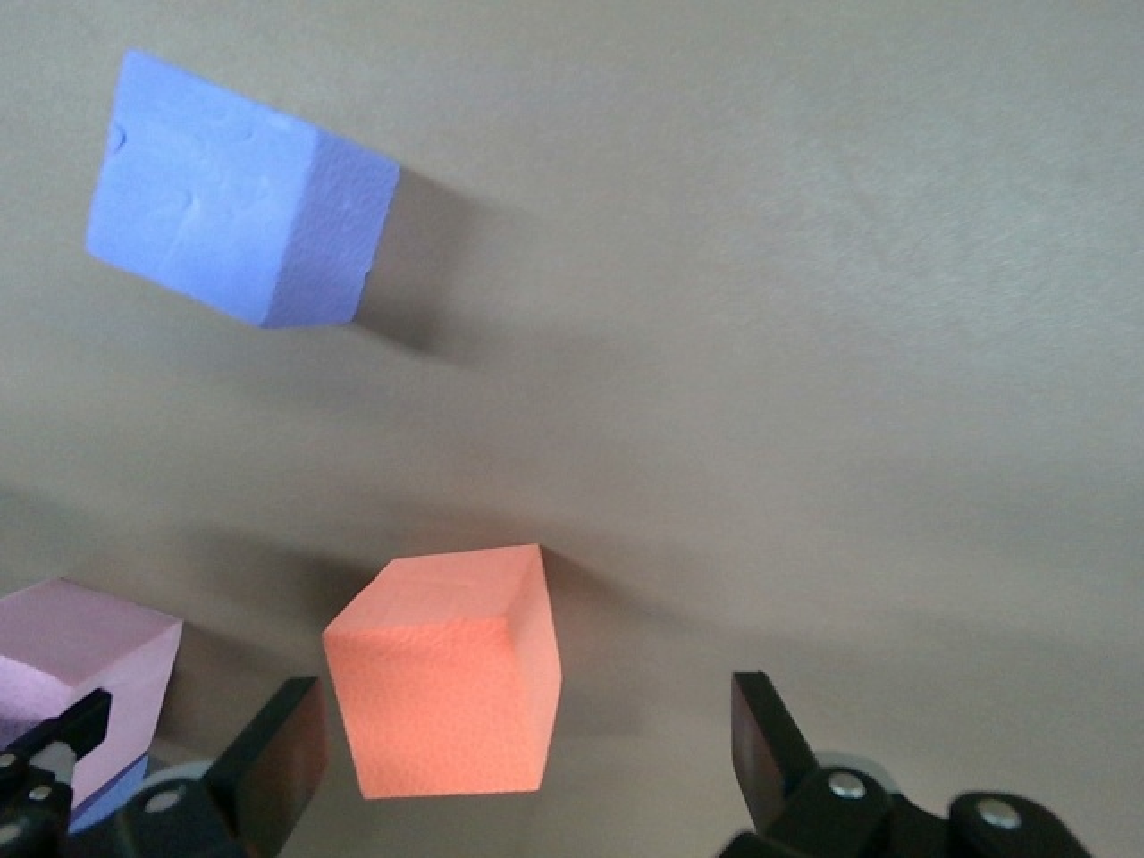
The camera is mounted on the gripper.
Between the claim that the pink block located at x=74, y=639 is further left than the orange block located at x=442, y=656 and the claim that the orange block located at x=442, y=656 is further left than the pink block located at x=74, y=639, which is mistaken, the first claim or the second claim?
the second claim
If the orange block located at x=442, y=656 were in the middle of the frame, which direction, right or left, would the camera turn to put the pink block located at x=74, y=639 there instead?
left
